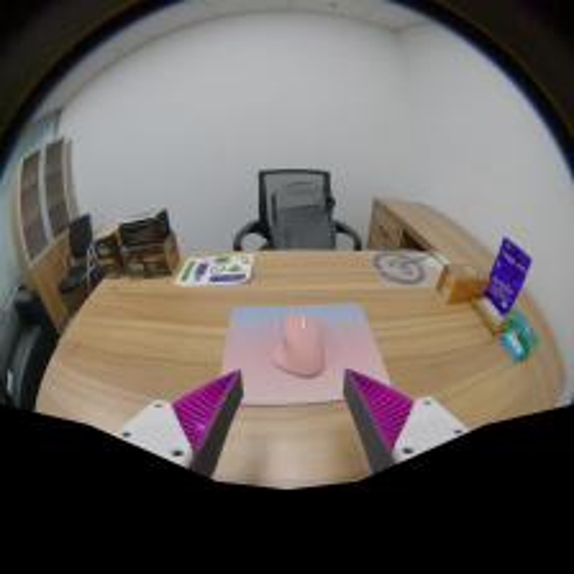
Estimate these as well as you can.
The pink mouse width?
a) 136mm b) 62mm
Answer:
b) 62mm
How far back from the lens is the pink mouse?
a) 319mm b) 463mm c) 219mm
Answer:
a) 319mm
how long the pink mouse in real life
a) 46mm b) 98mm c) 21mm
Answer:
b) 98mm
